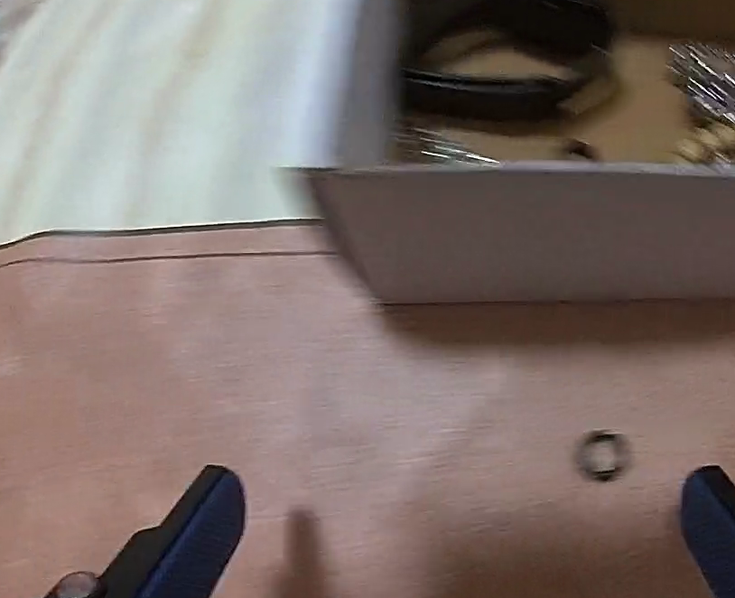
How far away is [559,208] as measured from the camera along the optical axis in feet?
0.330

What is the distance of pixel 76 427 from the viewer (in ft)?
0.543

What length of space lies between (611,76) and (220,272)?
5.94 inches

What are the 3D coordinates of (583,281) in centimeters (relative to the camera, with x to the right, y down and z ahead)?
(5.5, -0.5, 13.3)

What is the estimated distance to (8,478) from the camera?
164mm

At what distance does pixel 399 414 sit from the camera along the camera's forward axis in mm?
148

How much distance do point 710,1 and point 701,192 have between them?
131 millimetres

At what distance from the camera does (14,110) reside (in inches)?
9.32

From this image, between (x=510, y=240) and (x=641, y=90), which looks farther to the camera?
(x=641, y=90)

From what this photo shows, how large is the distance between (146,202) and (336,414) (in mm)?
107

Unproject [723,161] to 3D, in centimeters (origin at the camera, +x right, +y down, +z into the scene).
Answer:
(11.7, -4.8, 15.4)

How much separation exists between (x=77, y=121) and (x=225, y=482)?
0.632 feet

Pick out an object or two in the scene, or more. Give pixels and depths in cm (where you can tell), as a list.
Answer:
- open white cardboard box [637, 230]: 10.6 cm
- pink tabletop [366, 384]: 15.2 cm
- small dark ring [602, 455]

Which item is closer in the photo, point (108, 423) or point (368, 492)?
point (368, 492)

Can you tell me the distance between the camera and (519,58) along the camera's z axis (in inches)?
7.18

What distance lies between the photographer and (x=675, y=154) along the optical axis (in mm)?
157

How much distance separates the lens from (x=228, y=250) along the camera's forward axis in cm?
17.6
